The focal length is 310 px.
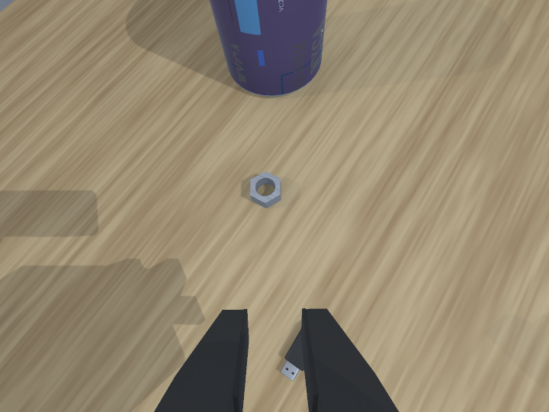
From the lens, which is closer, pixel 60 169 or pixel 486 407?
pixel 486 407

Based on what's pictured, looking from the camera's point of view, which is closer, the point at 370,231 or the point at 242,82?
the point at 370,231

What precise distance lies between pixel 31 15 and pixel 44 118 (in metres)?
0.124

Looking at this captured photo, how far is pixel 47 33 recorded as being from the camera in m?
0.273

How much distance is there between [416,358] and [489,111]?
174 millimetres

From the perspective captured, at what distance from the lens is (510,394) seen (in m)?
0.157

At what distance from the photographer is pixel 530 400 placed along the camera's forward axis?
15.6 cm

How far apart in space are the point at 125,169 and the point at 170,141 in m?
0.038

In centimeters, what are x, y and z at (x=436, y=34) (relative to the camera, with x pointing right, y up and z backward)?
(12.8, 13.5, -24.2)

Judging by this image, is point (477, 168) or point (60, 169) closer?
point (477, 168)

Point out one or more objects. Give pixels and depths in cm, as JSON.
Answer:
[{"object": "nut", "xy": [265, 181], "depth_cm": 20.3}, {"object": "plug", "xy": [293, 359], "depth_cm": 16.4}]

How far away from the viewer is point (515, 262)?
179 mm

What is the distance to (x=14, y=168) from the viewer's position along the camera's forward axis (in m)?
0.226

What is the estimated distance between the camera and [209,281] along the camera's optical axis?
18.8cm

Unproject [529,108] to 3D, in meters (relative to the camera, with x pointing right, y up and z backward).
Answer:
(0.178, 0.068, -0.213)

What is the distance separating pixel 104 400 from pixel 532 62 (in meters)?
0.361

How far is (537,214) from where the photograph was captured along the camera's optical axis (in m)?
0.188

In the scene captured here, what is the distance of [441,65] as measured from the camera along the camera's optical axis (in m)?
0.231
